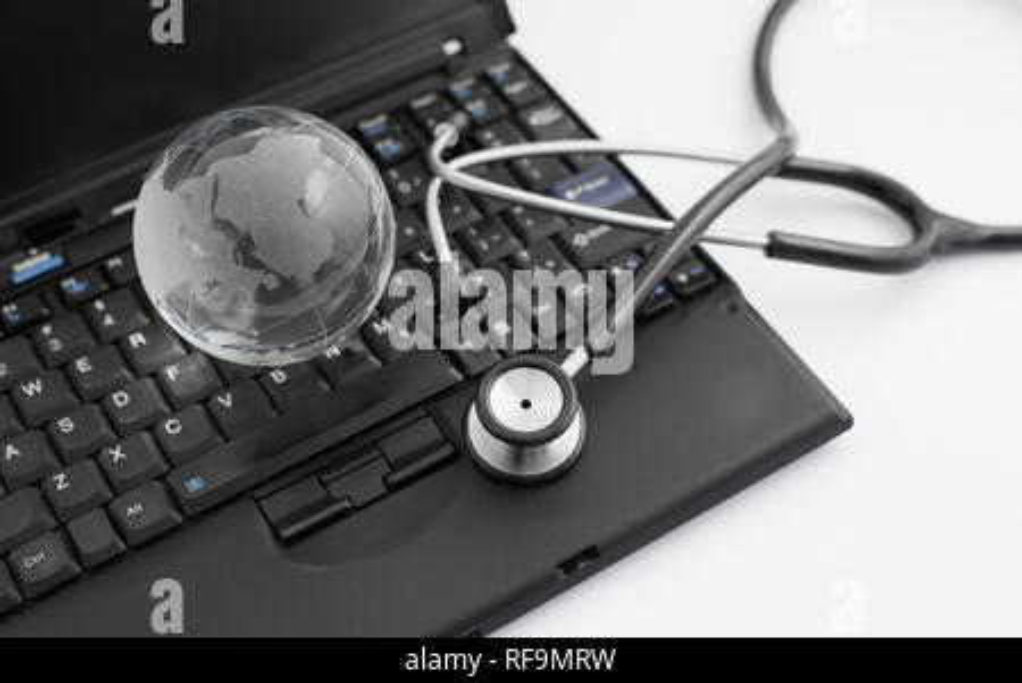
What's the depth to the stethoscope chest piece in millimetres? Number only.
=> 575
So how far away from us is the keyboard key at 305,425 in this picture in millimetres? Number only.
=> 590
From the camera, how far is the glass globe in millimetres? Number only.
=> 558
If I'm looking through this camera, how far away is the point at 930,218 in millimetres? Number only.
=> 639
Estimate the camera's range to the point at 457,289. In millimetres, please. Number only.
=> 609
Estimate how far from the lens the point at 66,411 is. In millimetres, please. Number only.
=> 589
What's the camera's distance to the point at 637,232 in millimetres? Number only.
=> 624
